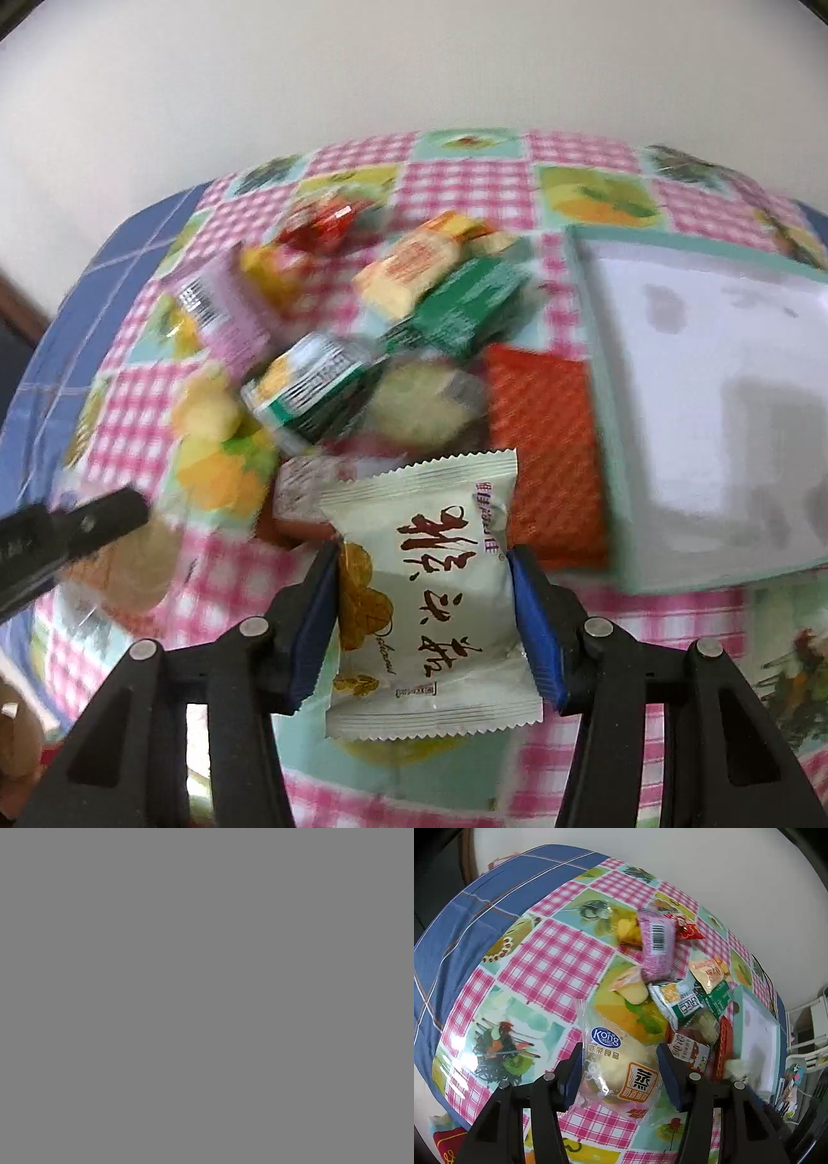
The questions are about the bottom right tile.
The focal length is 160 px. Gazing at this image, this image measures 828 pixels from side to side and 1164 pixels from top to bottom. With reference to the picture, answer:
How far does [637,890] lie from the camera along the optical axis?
29.7 cm

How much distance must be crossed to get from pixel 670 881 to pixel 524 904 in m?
0.403

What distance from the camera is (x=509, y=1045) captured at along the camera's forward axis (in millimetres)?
148

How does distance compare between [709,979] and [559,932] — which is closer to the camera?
[559,932]

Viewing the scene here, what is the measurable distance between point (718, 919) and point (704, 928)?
5.62 inches

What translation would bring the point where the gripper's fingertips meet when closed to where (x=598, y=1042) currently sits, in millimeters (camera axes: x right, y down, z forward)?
(-15, -10, -27)

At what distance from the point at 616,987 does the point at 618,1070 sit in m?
0.104

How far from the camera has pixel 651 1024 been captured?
0.700ft

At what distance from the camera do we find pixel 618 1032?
0.372 feet

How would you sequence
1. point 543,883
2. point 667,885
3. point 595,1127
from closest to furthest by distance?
point 595,1127 → point 543,883 → point 667,885

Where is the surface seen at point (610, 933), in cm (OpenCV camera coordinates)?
(-1.5, -11.5, 23.6)

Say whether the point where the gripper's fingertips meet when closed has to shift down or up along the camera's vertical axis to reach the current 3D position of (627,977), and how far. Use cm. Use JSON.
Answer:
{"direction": "up", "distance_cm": 6.7}

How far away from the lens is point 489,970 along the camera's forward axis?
16.1 cm

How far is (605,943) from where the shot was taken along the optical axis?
0.228 metres

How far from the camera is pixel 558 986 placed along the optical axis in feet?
0.617

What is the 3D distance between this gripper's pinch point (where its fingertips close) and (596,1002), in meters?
0.082

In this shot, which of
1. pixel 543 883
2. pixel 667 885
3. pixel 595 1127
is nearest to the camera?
pixel 595 1127

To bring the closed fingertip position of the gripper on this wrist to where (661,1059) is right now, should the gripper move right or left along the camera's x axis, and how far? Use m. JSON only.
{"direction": "right", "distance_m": 0.029}

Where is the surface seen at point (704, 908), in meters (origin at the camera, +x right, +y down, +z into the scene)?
(0.259, -0.296, 0.371)

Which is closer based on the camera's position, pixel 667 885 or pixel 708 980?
pixel 708 980

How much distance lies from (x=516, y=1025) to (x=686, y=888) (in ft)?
1.737

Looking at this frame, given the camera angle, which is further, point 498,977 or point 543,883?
point 543,883

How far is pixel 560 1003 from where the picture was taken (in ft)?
0.599

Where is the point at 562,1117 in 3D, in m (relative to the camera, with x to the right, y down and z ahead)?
(-0.066, 0.128, 0.139)

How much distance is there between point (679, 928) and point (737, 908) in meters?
0.316

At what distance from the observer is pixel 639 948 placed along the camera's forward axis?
9.66 inches

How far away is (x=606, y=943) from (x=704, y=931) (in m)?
0.265
